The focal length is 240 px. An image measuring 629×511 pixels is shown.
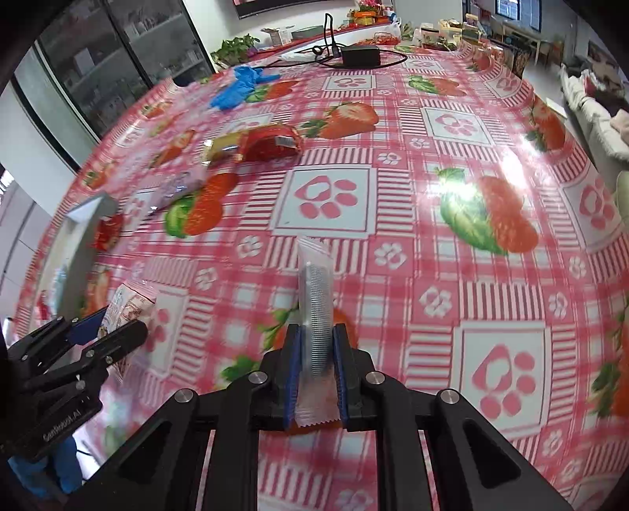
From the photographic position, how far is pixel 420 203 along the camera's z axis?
0.515 ft

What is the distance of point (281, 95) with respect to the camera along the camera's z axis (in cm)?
28.5

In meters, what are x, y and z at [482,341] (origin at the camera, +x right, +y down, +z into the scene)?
(0.094, 0.042, 0.110)

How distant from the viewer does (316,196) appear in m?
0.177

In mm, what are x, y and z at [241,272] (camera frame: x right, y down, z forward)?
(-52, 3, 161)

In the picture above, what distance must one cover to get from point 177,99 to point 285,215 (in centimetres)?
61.0

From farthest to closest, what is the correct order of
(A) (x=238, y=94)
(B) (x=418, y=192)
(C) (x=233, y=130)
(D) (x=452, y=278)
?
(A) (x=238, y=94)
(C) (x=233, y=130)
(B) (x=418, y=192)
(D) (x=452, y=278)

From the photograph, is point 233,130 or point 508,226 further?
point 233,130

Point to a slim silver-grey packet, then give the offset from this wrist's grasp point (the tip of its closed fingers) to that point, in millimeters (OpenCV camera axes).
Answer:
[315,315], offset (-2, -13, -10)

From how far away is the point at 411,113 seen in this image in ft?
0.695

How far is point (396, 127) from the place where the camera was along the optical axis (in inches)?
7.97

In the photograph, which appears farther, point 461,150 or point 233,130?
point 233,130

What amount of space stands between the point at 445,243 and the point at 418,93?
0.233 m

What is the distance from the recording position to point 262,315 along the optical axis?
145 mm

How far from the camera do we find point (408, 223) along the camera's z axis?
0.499 ft

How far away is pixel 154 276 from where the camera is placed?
179 millimetres

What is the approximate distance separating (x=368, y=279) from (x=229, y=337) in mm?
93
